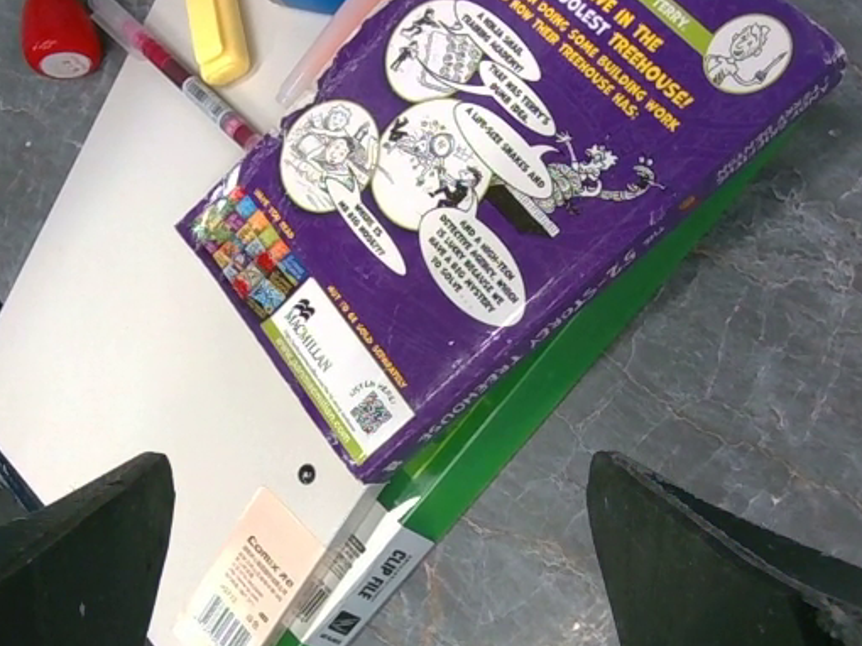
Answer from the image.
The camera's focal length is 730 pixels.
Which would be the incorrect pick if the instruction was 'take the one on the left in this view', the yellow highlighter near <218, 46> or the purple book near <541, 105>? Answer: the purple book
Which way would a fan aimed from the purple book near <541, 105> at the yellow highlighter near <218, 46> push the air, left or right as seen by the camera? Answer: left
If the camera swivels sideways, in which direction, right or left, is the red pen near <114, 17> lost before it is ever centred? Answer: right
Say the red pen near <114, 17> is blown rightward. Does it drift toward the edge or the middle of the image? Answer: the middle
